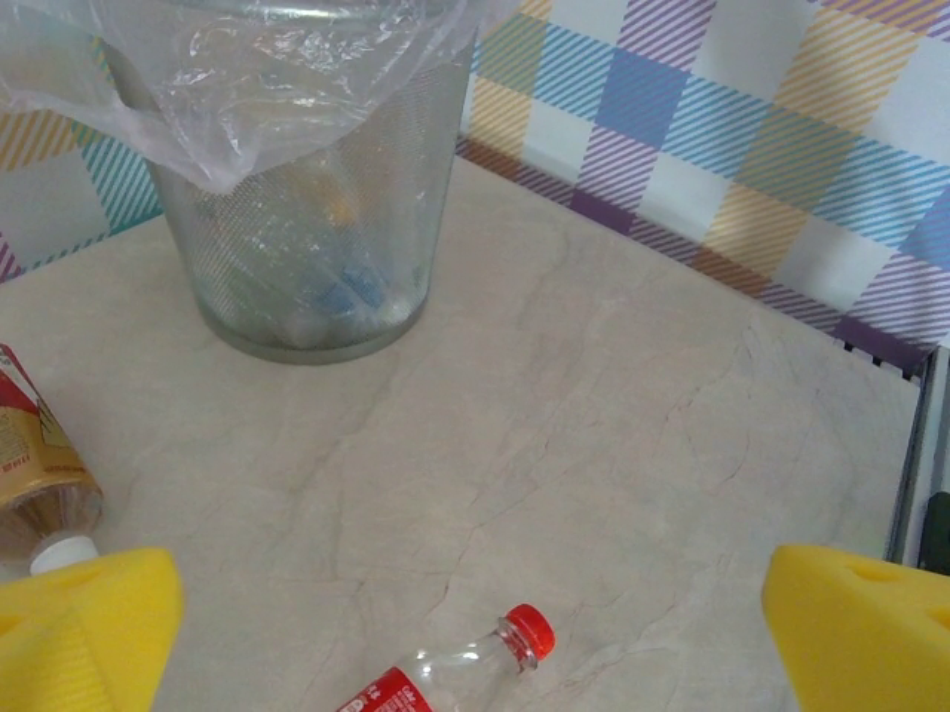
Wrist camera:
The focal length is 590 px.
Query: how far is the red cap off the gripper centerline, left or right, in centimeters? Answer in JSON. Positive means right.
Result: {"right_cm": 3.1}
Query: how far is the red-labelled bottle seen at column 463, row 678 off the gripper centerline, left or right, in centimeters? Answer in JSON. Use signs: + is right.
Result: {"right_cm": -0.2}
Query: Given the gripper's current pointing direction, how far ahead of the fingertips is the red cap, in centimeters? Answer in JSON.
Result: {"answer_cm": 15.8}
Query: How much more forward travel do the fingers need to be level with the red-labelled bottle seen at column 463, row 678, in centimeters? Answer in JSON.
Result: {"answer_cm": 15.3}
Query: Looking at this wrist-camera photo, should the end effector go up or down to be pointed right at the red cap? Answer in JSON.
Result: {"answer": "down"}
